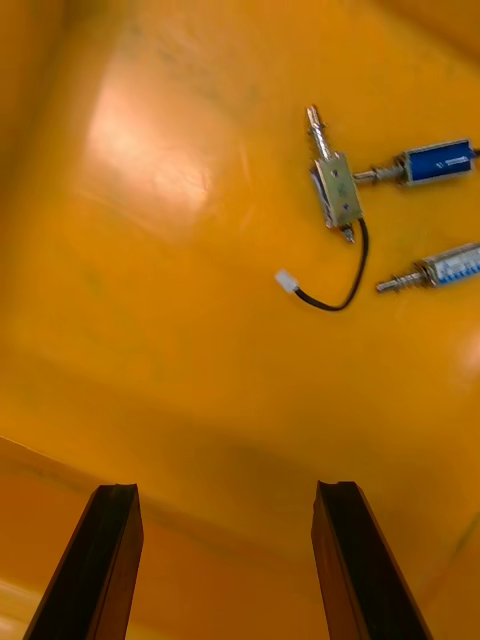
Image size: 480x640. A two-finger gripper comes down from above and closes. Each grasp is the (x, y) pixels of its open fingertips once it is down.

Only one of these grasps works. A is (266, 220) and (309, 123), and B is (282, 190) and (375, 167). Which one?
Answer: B

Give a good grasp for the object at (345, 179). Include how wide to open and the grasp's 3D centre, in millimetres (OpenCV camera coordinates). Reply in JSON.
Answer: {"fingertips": [[288, 183], [362, 153]], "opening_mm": 36, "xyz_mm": [43, -65, 178]}

